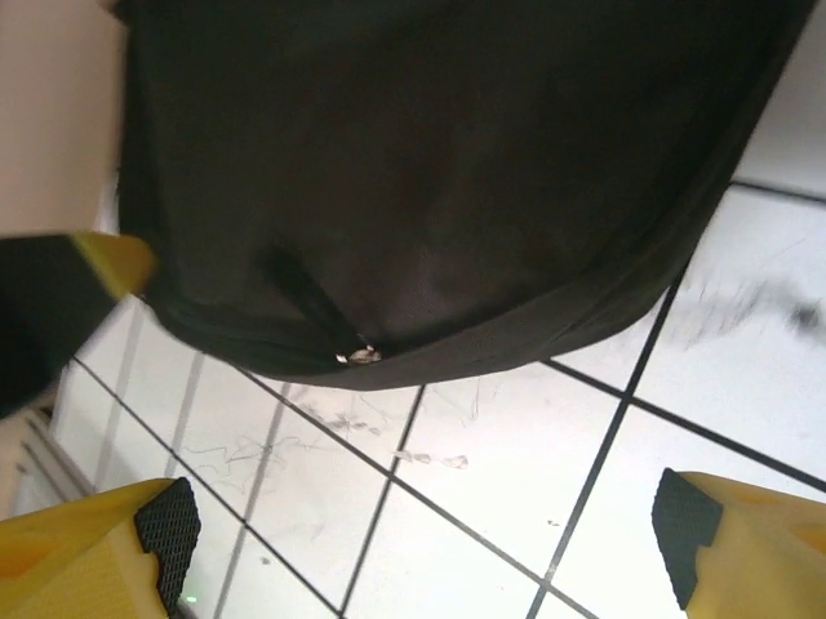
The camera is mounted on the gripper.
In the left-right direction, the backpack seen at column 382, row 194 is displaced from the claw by 1.4 cm to the left.
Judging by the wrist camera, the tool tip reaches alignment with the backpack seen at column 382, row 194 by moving up.
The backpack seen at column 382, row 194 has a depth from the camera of 19.8 cm.
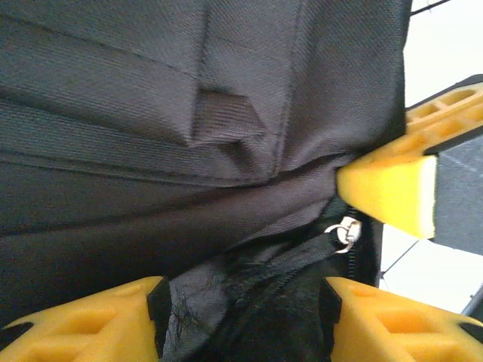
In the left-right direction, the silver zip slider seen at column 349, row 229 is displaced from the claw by 4.6 cm to the right.
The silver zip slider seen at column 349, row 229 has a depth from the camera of 12.9 cm.
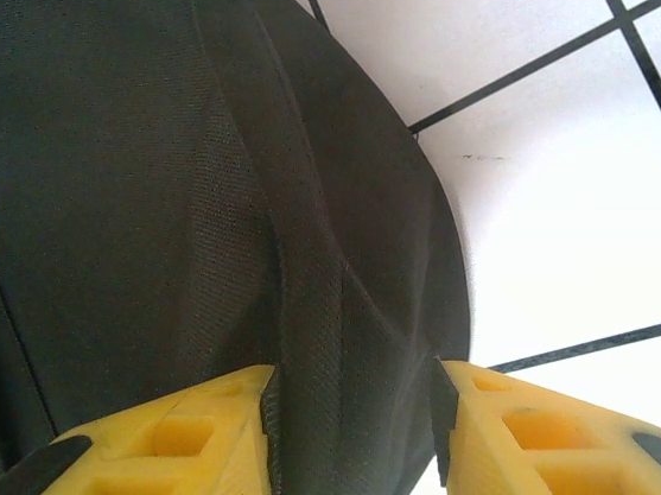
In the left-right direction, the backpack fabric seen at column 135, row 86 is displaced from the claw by 7.6 cm to the left.
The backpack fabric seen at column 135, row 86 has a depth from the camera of 16.3 cm.
